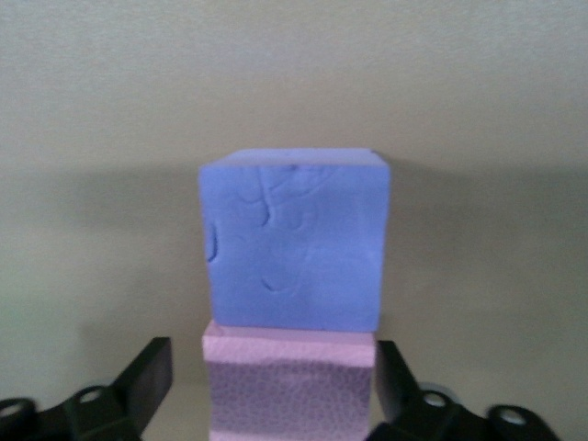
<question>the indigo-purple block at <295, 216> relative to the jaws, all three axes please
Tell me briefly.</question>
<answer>Should be 1.0 cm right, 6.9 cm up and 4.3 cm back.</answer>
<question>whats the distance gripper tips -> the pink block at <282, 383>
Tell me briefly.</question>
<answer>Something like 3.4 cm.</answer>
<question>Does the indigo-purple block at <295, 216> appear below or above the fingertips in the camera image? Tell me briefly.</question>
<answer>In the camera image, the indigo-purple block at <295, 216> is above the fingertips.</answer>
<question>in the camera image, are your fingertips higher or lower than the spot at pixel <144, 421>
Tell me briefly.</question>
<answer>In the camera image, the fingertips appear higher than the spot at pixel <144, 421>.</answer>
